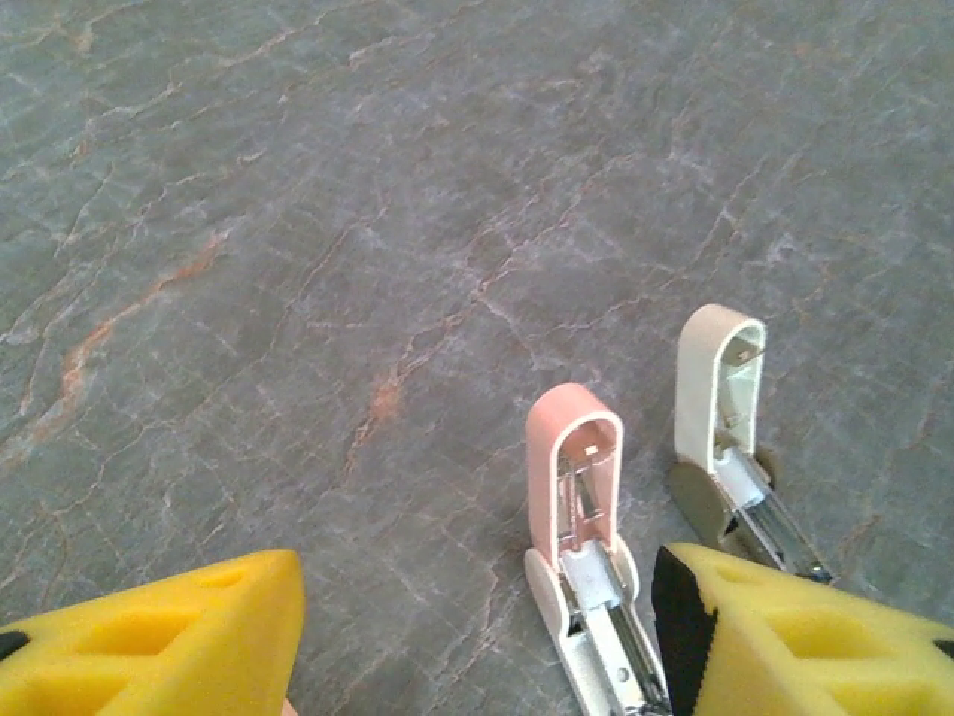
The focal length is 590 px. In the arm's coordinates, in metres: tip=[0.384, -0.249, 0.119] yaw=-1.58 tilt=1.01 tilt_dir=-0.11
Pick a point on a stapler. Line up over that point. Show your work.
Stapler: pixel (573, 478)
Where the gripper would land: (430, 645)
Offset right in the image ≈ 0.037 m
Offset up in the image ≈ 0.040 m
Image right, in the arm's axes = (cos(yaw), sin(yaw)) = (cos(-1.58), sin(-1.58)) = (-0.009, -1.000)
Image up, in the arm's axes = (-sin(yaw), cos(yaw)) = (1.000, -0.009)
Move = offset right × image right + offset up × image up = 0.037 × (-0.009, -1.000) + 0.040 × (1.000, -0.009) = (0.040, -0.037) m
Target = tip + move = (0.384, -0.249) + (0.040, -0.037) = (0.424, -0.286) m
Distance to move = √(0.040² + (-0.037)²) = 0.054 m
Lined up before the move (within 0.02 m)? 0.054 ≥ 0.02, so no
